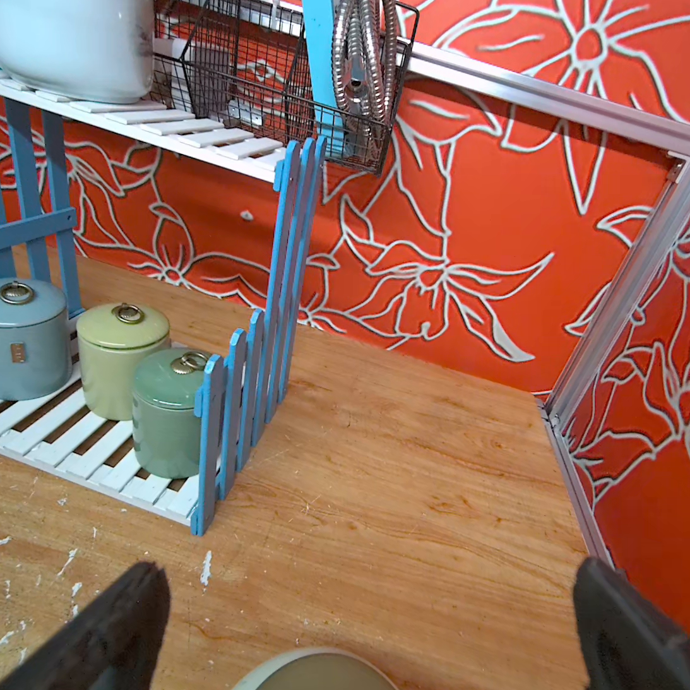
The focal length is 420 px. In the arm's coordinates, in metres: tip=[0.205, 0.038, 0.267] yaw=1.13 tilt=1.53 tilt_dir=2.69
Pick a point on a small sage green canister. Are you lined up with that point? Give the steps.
Small sage green canister: pixel (166, 413)
Going straight down, the gripper lands: below the picture
Offset right in the picture ≈ -0.129 m
Offset up in the picture ≈ 0.218 m
Picture right, in the arm's axes = (cos(yaw), sin(yaw)) = (cos(1.13), sin(1.13)) = (0.427, 0.904)
Picture up, in the arm's axes = (-sin(yaw), cos(yaw)) = (-0.904, 0.427)
Move = offset right × picture right + offset up × picture up = -0.129 × (0.427, 0.904) + 0.218 × (-0.904, 0.427) = (-0.252, -0.024) m
Goal = tip + move = (0.205, 0.038) + (-0.252, -0.024) = (-0.047, 0.014) m
Length of the move = √((-0.252)² + (-0.024)²) = 0.253 m
Lined up (within 0.02 m)? 0.253 ≥ 0.02, so no
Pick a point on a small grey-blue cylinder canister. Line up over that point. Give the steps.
Small grey-blue cylinder canister: pixel (16, 339)
Going straight down, the gripper lands: below the picture
Offset right in the picture ≈ -0.283 m
Offset up in the picture ≈ 0.271 m
Picture right, in the arm's axes = (cos(yaw), sin(yaw)) = (cos(1.13), sin(1.13)) = (0.427, 0.904)
Picture up, in the arm's axes = (-sin(yaw), cos(yaw)) = (-0.904, 0.427)
Move = offset right × picture right + offset up × picture up = -0.283 × (0.427, 0.904) + 0.271 × (-0.904, 0.427) = (-0.366, -0.140) m
Goal = tip + move = (0.205, 0.038) + (-0.366, -0.140) = (-0.161, -0.102) m
Length of the move = √((-0.366)² + (-0.140)²) = 0.392 m
Lined up to begin with (within 0.02 m)? 0.392 ≥ 0.02, so no
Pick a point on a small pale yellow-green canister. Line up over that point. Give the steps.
Small pale yellow-green canister: pixel (120, 359)
Going straight down, the gripper lands: below the picture
Offset right in the picture ≈ -0.193 m
Offset up in the picture ≈ 0.273 m
Picture right, in the arm's axes = (cos(yaw), sin(yaw)) = (cos(1.13), sin(1.13)) = (0.427, 0.904)
Picture up, in the arm's axes = (-sin(yaw), cos(yaw)) = (-0.904, 0.427)
Move = offset right × picture right + offset up × picture up = -0.193 × (0.427, 0.904) + 0.273 × (-0.904, 0.427) = (-0.329, -0.058) m
Goal = tip + move = (0.205, 0.038) + (-0.329, -0.058) = (-0.124, -0.020) m
Length of the move = √((-0.329)² + (-0.058)²) = 0.334 m
Lined up to begin with (within 0.02 m)? 0.334 ≥ 0.02, so no
